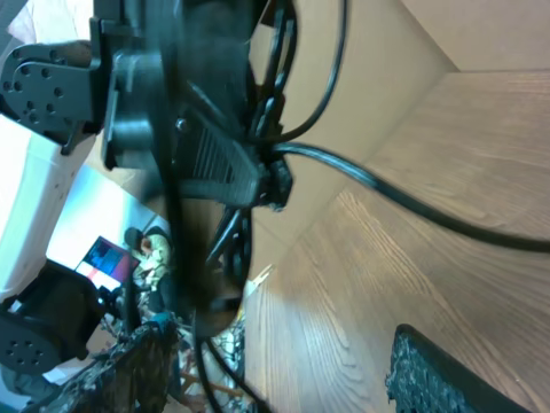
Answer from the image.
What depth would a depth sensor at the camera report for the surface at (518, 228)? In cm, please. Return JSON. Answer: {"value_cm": 45.5}
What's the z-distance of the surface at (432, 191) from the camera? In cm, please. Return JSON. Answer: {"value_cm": 65.5}
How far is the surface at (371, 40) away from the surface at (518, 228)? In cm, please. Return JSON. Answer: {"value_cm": 58.8}
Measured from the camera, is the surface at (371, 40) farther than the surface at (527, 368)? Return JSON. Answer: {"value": true}
